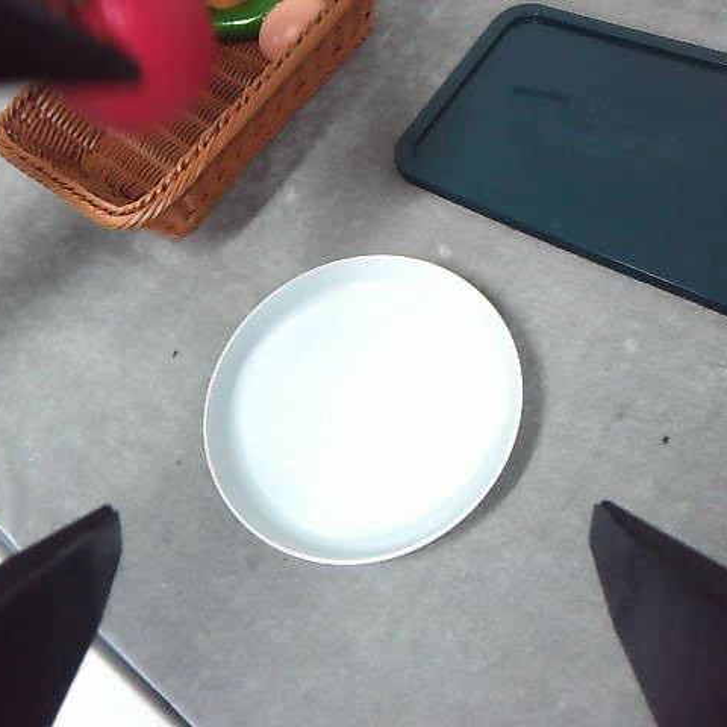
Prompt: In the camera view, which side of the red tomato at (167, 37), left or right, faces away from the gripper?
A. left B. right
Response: A.

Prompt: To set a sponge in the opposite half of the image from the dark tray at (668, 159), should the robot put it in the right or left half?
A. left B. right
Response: A.

